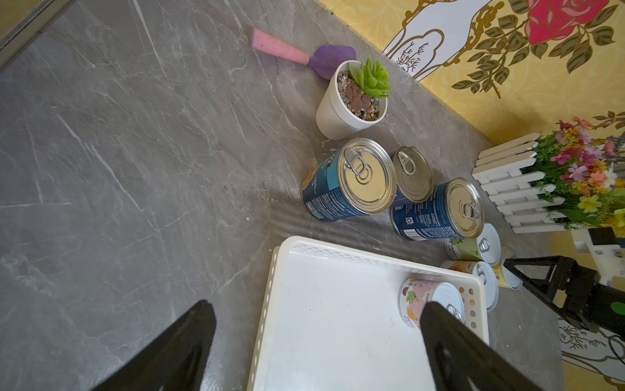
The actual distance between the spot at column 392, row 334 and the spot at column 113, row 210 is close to 0.409 m.
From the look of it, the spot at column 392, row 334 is 0.348 m from the camera.
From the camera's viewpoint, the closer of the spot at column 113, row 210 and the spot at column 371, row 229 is the spot at column 113, row 210.
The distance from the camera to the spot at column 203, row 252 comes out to 0.262 m.
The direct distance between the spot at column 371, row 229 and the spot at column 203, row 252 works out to 0.259 m.
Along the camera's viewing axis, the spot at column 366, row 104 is 0.319 m out.
